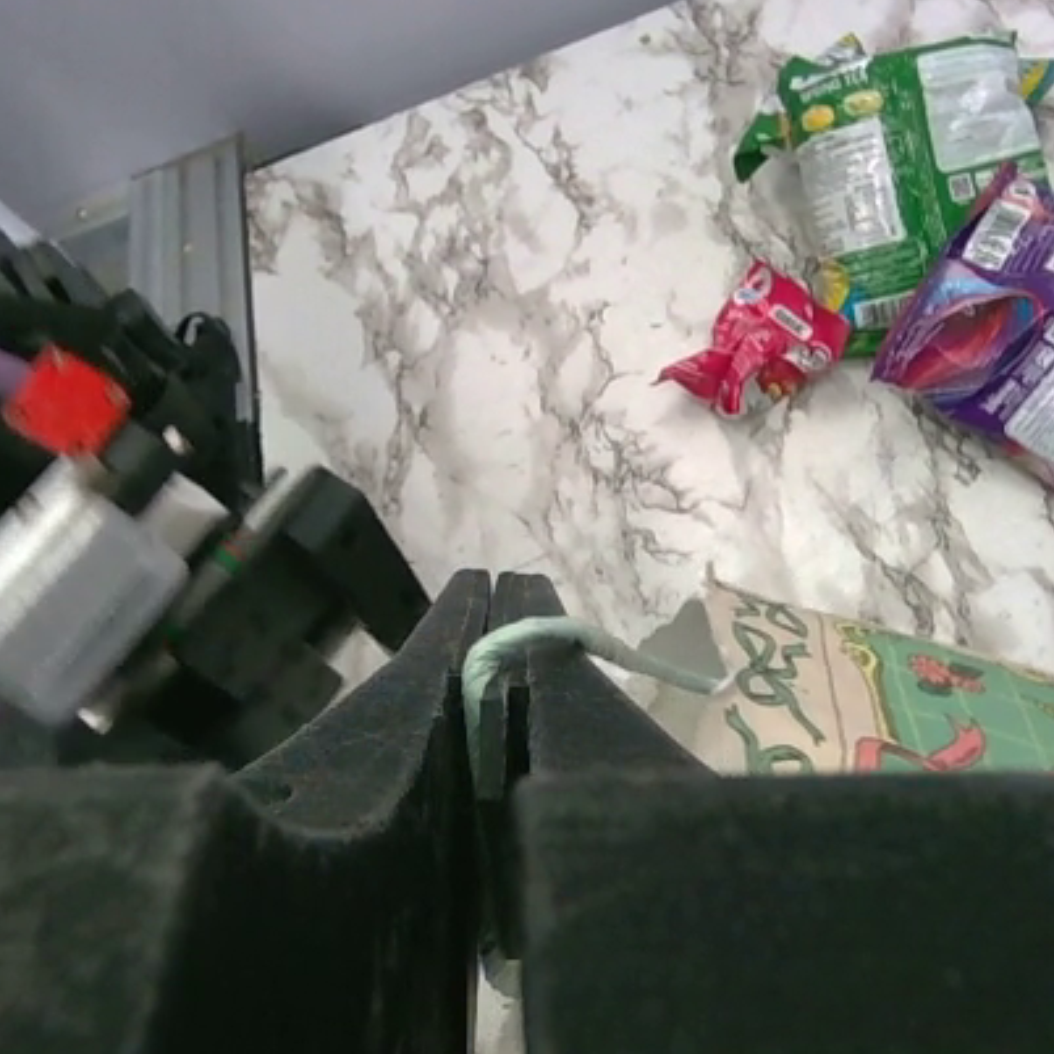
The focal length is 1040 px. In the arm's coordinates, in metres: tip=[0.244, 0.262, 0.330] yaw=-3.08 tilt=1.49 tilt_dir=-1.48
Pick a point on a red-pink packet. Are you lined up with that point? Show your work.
Red-pink packet: pixel (777, 336)
Spot straight below the gripper: (739, 945)
Gap right in the image ≈ 0.054 m
Gap up in the image ≈ 0.265 m
Image right, in the arm's axes = (cos(yaw), sin(yaw)) = (cos(-3.08), sin(-3.08)) = (-0.998, -0.062)
Image up, in the arm's axes = (-sin(yaw), cos(yaw)) = (0.062, -0.998)
Move = gap right × image right + gap up × image up = 0.054 × (-0.998, -0.062) + 0.265 × (0.062, -0.998) = (-0.037, -0.268) m
Target = tip + move = (0.244, 0.262) + (-0.037, -0.268) = (0.207, -0.006) m
Distance to move = √((-0.037)² + (-0.268)²) = 0.271 m
Lined up (within 0.02 m)? 0.271 ≥ 0.02, so no
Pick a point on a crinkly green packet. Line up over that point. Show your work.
Crinkly green packet: pixel (897, 135)
Spot straight below the gripper: (739, 945)
Gap right in the image ≈ 0.126 m
Gap up in the image ≈ 0.338 m
Image right, in the arm's axes = (cos(yaw), sin(yaw)) = (cos(-3.08), sin(-3.08)) = (-0.998, -0.062)
Image up, in the arm's axes = (-sin(yaw), cos(yaw)) = (0.062, -0.998)
Move = gap right × image right + gap up × image up = 0.126 × (-0.998, -0.062) + 0.338 × (0.062, -0.998) = (-0.105, -0.345) m
Target = tip + move = (0.244, 0.262) + (-0.105, -0.345) = (0.139, -0.083) m
Distance to move = √((-0.105)² + (-0.345)²) = 0.361 m
Lined up before moving (within 0.02 m)? 0.361 ≥ 0.02, so no
